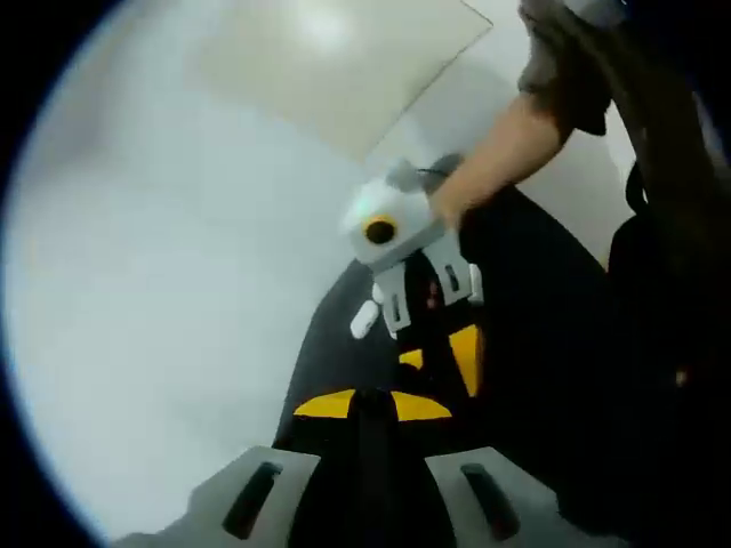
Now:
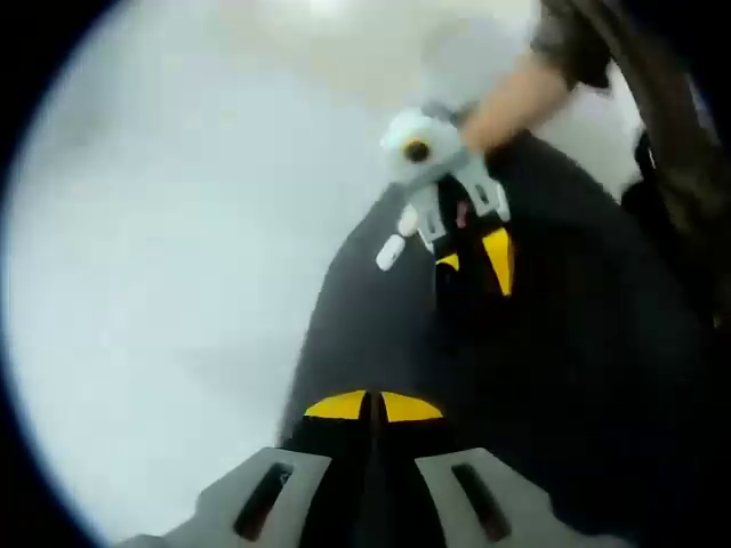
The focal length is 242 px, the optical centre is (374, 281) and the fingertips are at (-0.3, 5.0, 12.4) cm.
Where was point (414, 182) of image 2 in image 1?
[378, 263]
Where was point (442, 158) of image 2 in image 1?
[409, 236]
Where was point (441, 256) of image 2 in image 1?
[404, 351]
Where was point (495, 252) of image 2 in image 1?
[461, 354]
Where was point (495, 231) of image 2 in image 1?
[463, 327]
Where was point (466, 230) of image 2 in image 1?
[435, 313]
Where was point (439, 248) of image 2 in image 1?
[402, 341]
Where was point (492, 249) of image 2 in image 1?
[459, 350]
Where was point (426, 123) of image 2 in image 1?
[392, 198]
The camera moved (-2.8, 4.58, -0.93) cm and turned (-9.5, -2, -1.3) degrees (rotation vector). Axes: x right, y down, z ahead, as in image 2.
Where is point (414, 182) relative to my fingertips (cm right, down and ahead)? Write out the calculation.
Match in image 1: (378, 263)
Lens distortion: too large to triangulate
Depth by eye ~ 22.7 cm
Right of the camera ~ 4.0 cm
Down from the camera ~ -10.0 cm
Offset = (right, down, depth) - fingertips = (4.0, -10.0, 22.7) - (-0.3, 5.0, 12.4) = (4.3, -15.0, 10.3) cm
Would closing now pinch that exact spot? no
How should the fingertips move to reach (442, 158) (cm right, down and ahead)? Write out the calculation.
Match in image 1: (409, 236)
Lens distortion: too large to triangulate
Depth by eye ~ 19.7 cm
Right of the camera ~ 6.3 cm
Down from the camera ~ -11.4 cm
Offset = (right, down, depth) - fingertips = (6.3, -11.4, 19.7) - (-0.3, 5.0, 12.4) = (6.6, -16.4, 7.3) cm
Would closing now pinch that exact spot? no
